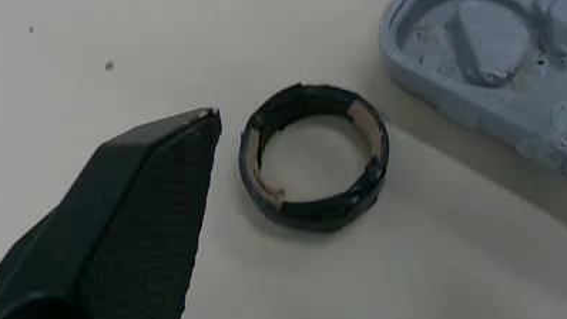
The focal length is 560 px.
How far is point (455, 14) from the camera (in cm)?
17.9
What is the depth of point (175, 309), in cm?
8.0
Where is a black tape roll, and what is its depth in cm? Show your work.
Location: (328, 214)
Edge pixels: (242, 142), (385, 171)
Size in pixels = √((385 - 242)² + (171 - 142)²) = 146 px
Actual size ≈ 4.0 cm
Distance from the camera = focal length × actual size / size in pixels = 560 × 4.0 / 146 = 15.3 cm
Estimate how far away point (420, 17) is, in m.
0.177
